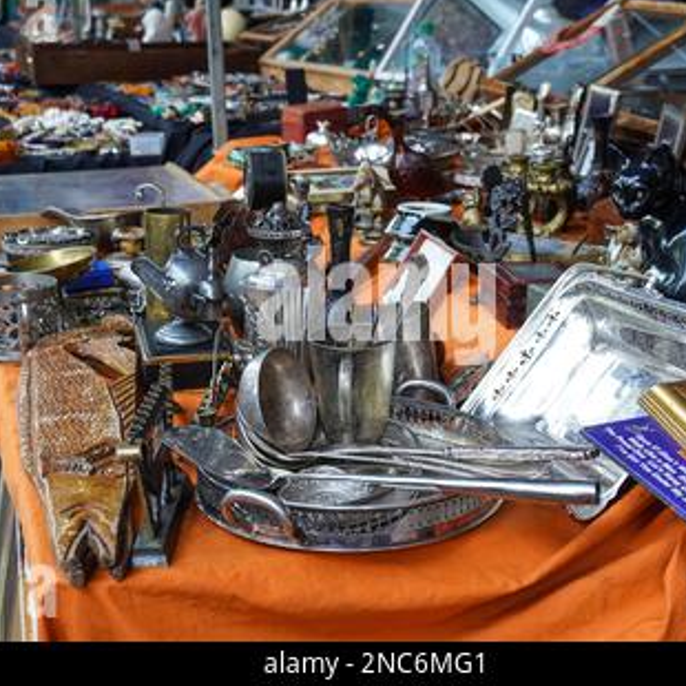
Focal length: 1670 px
Query: Give me the range from the camera to the wooden box @ column 76, row 193.
Result: 2.60 meters
Query: how far between the glass display case @ column 673, row 67 and the silver serving tray @ column 594, row 364
Result: 1.48 meters
Query: Tell me the distance from the viewpoint to the silver serving tray @ column 594, row 364.
Result: 1.60 meters
Query: quick q: pixel column 682, row 583 under 0.6 meters from the cam? Write 1 for yes and 0 for no.
Result: 0
Query: Any idea how far the wooden box @ column 76, row 193 is from the silver tray @ column 317, row 507?
Result: 1.33 meters
